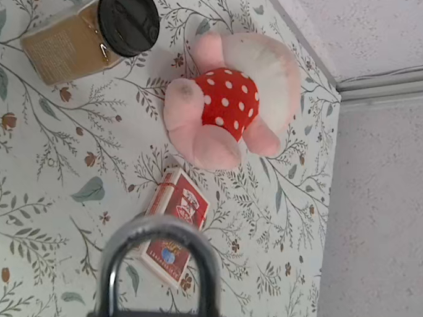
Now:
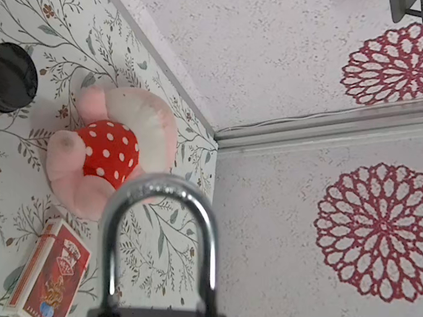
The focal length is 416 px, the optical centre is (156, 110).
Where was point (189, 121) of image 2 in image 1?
[309, 70]
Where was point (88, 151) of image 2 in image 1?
[206, 100]
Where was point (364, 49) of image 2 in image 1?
out of view
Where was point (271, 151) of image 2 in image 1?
[405, 103]
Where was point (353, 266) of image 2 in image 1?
out of view
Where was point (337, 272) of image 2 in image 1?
out of view
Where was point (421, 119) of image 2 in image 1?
out of view
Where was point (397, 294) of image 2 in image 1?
out of view
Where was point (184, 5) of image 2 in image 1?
out of view
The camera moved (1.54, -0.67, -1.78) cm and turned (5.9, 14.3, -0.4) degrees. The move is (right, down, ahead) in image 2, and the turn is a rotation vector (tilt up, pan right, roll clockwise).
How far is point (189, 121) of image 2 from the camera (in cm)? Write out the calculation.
Same point in image 1: (309, 70)
Lens distortion: small
With the camera's turn undone = (309, 70) rotated by (-5.9, -14.3, 0.4) degrees = (199, 115)
Shift in x = 199 - 189 = 10 px
Pixels from centre = 199 - 156 = 43 px
Depth = (focal length * move right - pixels from centre * move ahead) / shift = (416 * 1.54 - 43 * (-1.78)) / 10 = (640.64 - (-76.54)) / 10 = 717.18 / 10 = 71.7 cm
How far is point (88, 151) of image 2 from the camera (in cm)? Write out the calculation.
Same point in image 1: (206, 100)
Lens distortion: small
With the camera's turn undone = (206, 100) rotated by (-5.9, -14.3, 0.4) degrees = (101, 143)
Shift in x = 101 - 88 = 13 px
Pixels from centre = 101 - 156 = -55 px
Depth = (focal length * move right - pixels from centre * move ahead) / shift = (416 * 1.54 - (-55) * (-1.78)) / 13 = (640.64 - 97.9) / 13 = 542.74 / 13 = 41.7 cm
